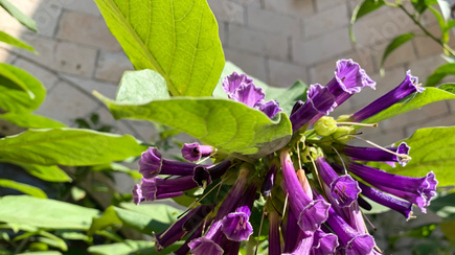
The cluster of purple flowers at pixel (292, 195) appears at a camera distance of 0.239 meters.
